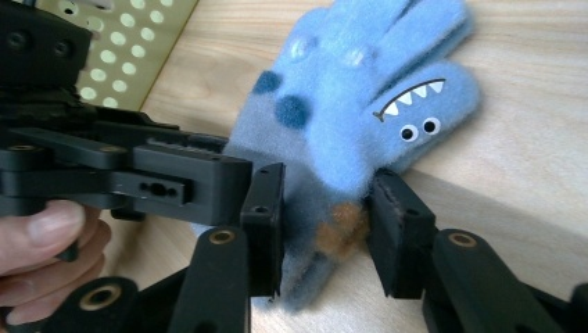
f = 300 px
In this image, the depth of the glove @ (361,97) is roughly 0.109 metres.
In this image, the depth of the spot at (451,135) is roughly 0.102 metres.
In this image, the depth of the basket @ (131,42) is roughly 0.224 metres.
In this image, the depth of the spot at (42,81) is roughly 0.141 metres.
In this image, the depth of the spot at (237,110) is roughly 0.174 metres.
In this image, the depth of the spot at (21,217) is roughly 0.105 metres.
